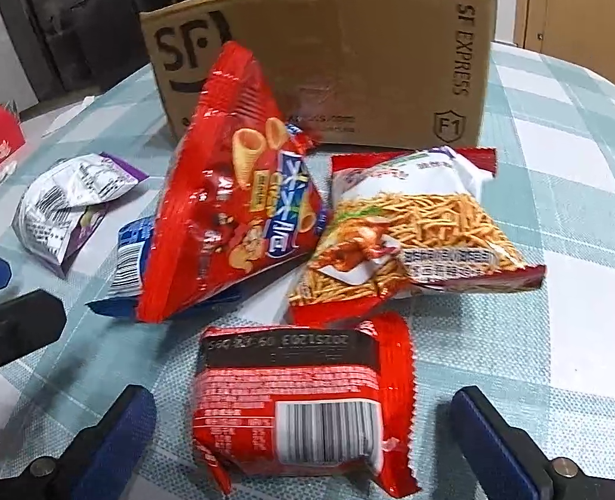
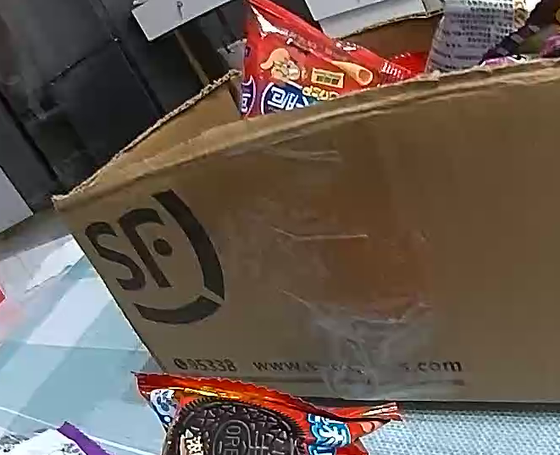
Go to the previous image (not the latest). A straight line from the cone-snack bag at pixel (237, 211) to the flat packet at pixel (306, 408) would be 6.3 centimetres long.
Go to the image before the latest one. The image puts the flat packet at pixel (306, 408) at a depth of 9.0 centimetres.
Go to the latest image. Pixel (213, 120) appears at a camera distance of 24.7 centimetres.
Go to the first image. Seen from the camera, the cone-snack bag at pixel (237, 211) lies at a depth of 11.4 centimetres.
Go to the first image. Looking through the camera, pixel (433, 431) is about 10.7 centimetres away.
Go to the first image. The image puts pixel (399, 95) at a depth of 18.2 centimetres.
